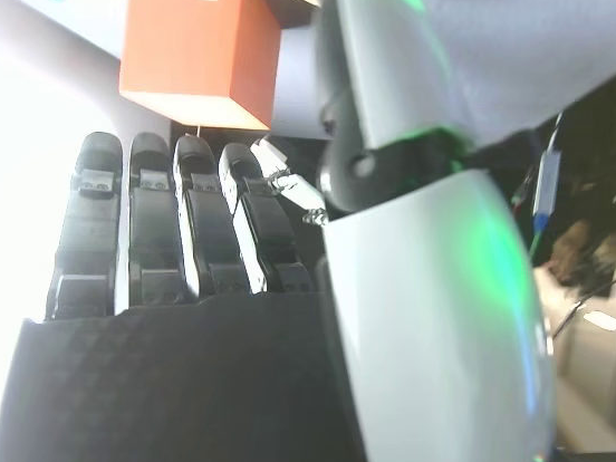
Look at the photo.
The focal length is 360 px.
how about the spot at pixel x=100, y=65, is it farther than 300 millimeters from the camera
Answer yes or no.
Yes
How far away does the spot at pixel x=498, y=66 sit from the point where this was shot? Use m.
0.377 meters
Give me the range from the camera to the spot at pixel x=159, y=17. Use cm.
27.1 centimeters
